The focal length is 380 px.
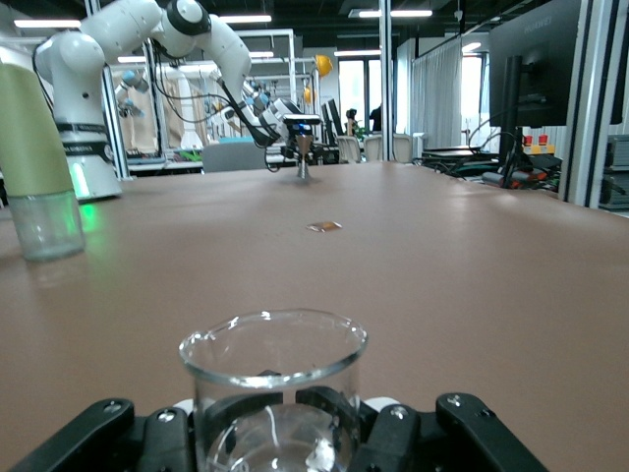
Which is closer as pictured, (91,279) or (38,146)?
(91,279)

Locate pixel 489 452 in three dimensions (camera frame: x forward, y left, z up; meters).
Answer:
(0.083, -0.038, -0.047)

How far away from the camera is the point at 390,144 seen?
1697 millimetres

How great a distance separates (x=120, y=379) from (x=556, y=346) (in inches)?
10.91

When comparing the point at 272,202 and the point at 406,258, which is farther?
the point at 272,202

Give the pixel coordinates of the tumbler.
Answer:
(273,374)

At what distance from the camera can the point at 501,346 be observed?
24.7cm

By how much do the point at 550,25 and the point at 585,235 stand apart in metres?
0.80

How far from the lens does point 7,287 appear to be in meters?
0.40

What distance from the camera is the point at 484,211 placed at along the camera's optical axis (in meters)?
0.64

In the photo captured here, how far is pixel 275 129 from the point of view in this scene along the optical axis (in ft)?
3.87

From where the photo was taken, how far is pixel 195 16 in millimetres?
1039

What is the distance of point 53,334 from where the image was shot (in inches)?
11.56

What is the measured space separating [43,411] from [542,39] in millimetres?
1270

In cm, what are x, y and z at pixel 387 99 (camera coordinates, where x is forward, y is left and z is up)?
(164.5, -30.7, 59.6)

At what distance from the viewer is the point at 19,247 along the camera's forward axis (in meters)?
0.57

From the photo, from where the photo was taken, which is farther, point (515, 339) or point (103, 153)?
point (103, 153)

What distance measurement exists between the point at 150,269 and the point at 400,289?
0.28 meters
